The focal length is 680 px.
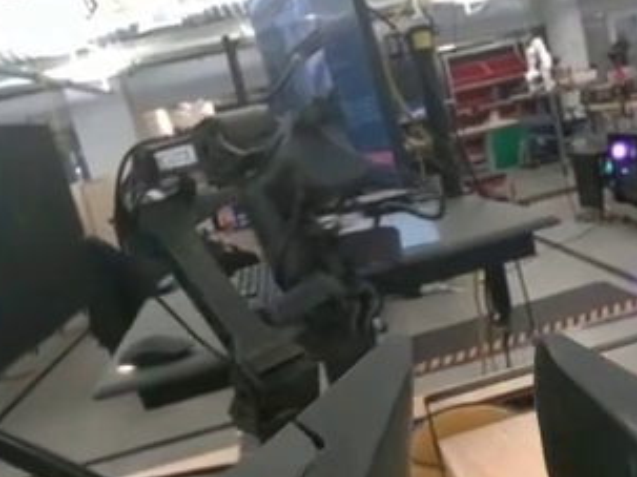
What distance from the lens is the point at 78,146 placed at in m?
4.718

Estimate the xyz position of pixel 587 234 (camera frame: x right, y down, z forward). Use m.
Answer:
(1.922, -0.030, 4.653)

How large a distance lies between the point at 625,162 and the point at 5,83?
414.5 cm

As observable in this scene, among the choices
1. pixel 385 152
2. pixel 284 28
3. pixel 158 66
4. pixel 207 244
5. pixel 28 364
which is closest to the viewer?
pixel 207 244

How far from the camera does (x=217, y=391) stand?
1120 millimetres

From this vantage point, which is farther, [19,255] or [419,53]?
[19,255]

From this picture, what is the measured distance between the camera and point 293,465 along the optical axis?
66 mm

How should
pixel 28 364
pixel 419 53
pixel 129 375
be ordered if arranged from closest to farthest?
pixel 129 375 → pixel 419 53 → pixel 28 364

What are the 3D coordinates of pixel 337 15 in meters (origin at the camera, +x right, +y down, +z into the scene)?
(0.031, -0.329, 1.009)

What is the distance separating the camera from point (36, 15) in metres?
4.578

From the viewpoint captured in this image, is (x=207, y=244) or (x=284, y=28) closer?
(x=207, y=244)

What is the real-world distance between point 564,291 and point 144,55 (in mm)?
3058

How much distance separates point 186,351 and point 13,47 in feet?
13.617

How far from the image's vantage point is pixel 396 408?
0.258ft

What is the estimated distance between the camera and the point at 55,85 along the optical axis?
4675mm

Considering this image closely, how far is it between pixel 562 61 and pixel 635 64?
55.2 cm

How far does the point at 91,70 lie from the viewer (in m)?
4.659

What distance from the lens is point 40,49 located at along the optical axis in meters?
4.627

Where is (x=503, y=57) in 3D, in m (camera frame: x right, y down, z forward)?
(1.376, -1.339, 4.907)

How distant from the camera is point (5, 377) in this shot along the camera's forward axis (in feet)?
12.810

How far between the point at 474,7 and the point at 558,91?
34.69 inches

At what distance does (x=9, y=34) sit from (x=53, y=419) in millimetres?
2507

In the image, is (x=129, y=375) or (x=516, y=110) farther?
(x=516, y=110)
